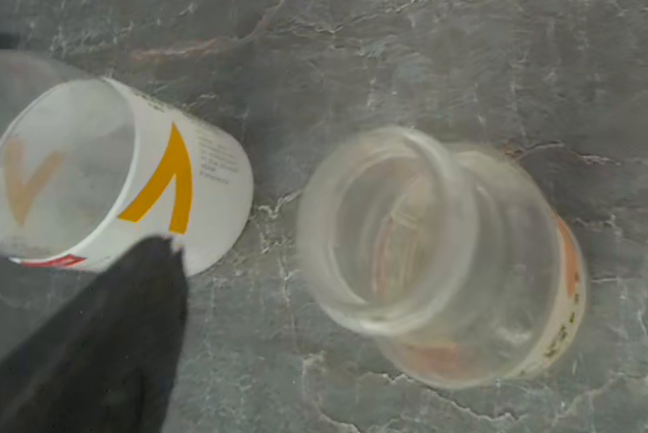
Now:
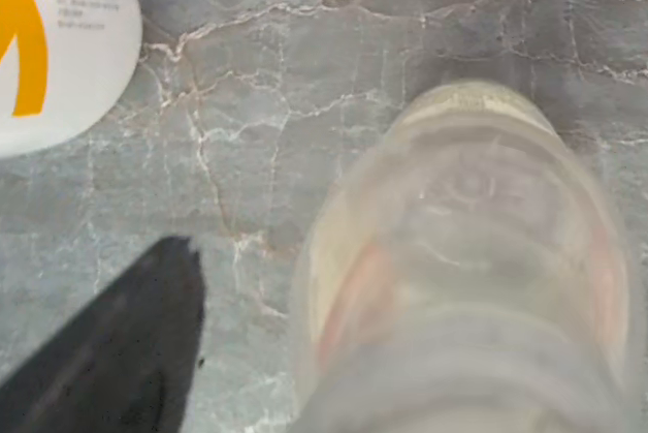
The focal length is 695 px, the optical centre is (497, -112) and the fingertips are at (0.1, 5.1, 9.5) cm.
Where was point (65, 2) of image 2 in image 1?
[206, 160]
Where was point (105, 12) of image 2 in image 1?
[229, 173]
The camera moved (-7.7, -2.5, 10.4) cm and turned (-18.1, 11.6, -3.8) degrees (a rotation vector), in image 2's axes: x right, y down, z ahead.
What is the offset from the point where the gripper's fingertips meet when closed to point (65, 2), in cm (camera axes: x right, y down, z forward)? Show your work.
Same point in image 1: (206, 160)
Lens distortion: small, but non-square pixels can throw off triangulation
Depth: about 19.8 cm
Right of the camera: about -12.3 cm
Down from the camera: about 3.0 cm
Offset = (right, down, depth) - fingertips = (-12.3, 3.0, 19.8) - (0.1, 5.1, 9.5) = (-12.4, -2.1, 10.3) cm
Between the fingers? no
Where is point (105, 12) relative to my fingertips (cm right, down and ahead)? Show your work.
Same point in image 1: (229, 173)
Lens distortion: small, but non-square pixels can throw off triangulation
Depth: about 21.8 cm
Right of the camera: about -12.3 cm
Down from the camera: about 3.7 cm
Offset = (right, down, depth) - fingertips = (-12.3, 3.7, 21.8) - (0.1, 5.1, 9.5) = (-12.4, -1.4, 12.3) cm
Between the fingers? no
